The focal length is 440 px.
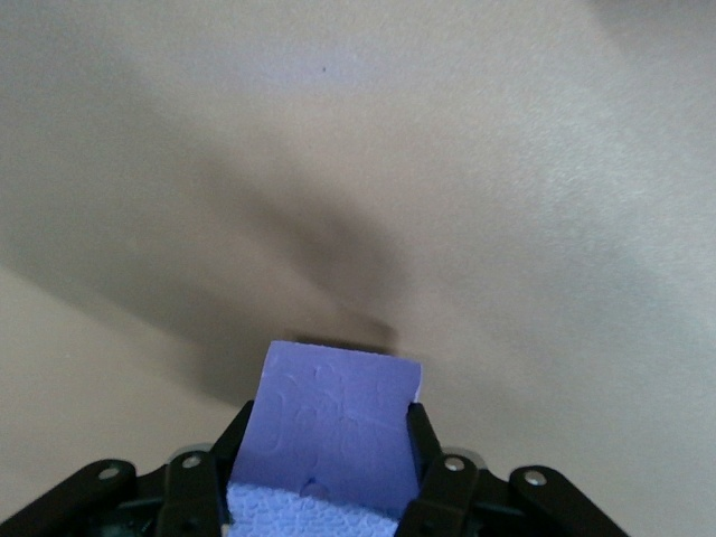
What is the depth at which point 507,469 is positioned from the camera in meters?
0.211

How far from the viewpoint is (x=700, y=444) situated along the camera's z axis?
19.8cm

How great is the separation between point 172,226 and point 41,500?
0.092 metres

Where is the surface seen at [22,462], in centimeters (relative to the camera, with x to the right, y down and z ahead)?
(-17.5, 9.8, 22.2)

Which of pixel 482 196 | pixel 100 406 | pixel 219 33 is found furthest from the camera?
pixel 100 406

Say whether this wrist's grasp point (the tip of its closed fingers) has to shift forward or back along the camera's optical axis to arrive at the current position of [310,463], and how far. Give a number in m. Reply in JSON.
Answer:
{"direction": "back", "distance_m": 0.041}

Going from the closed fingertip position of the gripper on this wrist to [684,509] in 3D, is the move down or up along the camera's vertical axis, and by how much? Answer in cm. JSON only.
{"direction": "down", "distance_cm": 5.7}

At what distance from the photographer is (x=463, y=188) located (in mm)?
148

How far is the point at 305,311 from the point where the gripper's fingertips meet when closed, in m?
0.049

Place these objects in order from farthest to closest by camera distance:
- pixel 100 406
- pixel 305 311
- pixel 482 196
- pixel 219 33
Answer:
pixel 100 406 > pixel 305 311 > pixel 482 196 > pixel 219 33

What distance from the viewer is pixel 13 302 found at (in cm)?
17.6

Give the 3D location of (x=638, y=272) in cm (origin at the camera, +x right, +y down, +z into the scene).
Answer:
(10.3, 0.0, 16.0)

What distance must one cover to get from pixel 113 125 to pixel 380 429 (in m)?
0.132

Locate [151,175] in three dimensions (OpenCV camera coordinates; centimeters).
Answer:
(-7.3, -3.4, 15.0)

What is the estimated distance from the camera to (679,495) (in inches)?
8.43

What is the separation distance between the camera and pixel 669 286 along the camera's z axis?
16.2 cm

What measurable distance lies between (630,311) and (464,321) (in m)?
0.064

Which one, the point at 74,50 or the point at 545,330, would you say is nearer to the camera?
the point at 74,50

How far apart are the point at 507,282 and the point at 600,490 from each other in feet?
0.439

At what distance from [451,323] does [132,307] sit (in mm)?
129

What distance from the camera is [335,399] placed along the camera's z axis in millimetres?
143

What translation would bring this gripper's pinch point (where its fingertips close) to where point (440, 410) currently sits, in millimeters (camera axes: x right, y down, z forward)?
(46, -1, 31)

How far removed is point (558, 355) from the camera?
0.586 feet

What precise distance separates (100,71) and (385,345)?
13.8cm

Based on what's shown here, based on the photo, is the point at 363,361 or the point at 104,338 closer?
the point at 363,361

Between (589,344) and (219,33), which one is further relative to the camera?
(589,344)

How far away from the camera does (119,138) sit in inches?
5.68
